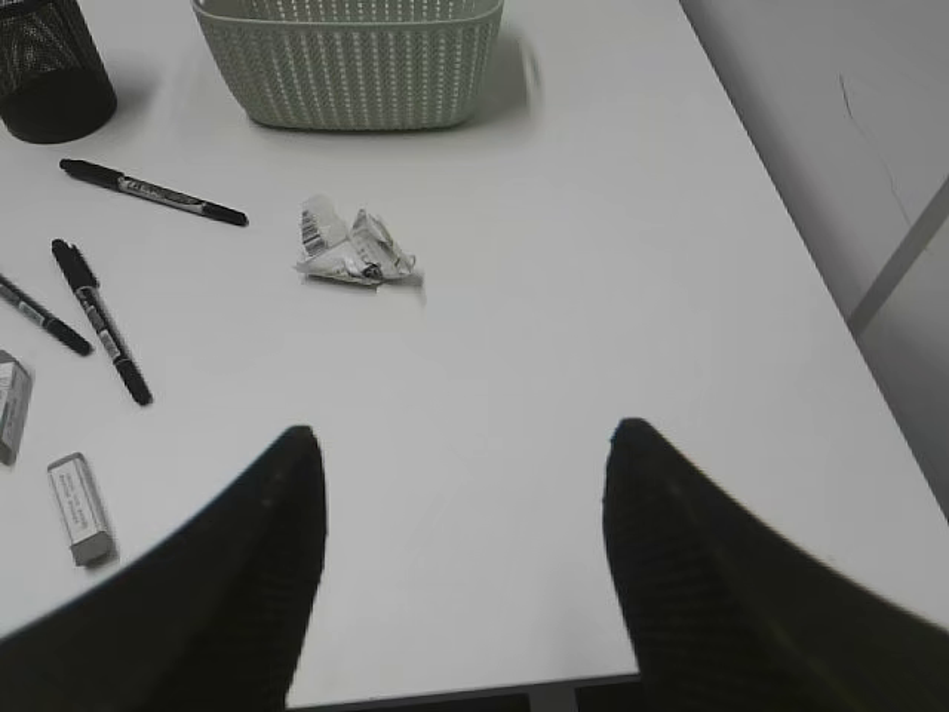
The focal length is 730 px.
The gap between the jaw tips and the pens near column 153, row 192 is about 42.0 centimetres.
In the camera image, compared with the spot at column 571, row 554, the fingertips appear higher.
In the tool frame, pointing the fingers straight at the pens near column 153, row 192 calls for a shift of 19.6 centimetres to the left and 4.2 centimetres down.
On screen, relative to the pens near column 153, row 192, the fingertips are lower.
